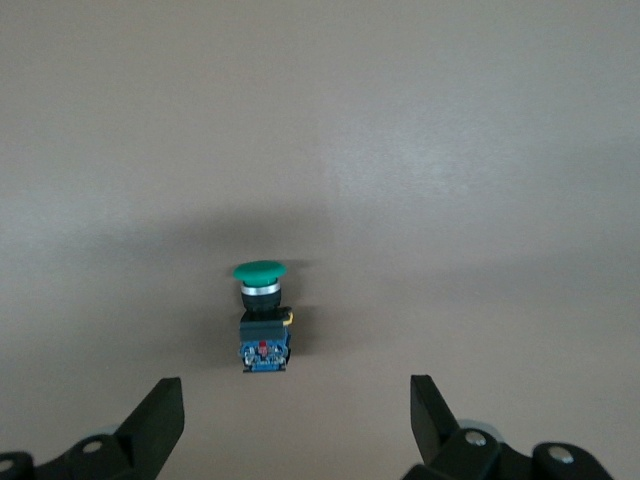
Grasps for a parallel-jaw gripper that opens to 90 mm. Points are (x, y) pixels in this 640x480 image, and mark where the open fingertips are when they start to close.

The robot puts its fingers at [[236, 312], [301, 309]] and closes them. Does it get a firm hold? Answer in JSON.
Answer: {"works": true}

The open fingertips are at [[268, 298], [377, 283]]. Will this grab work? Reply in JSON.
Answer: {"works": false, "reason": "finger_hits_object"}

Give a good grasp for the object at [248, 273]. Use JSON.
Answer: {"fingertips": [[231, 314], [307, 309]]}

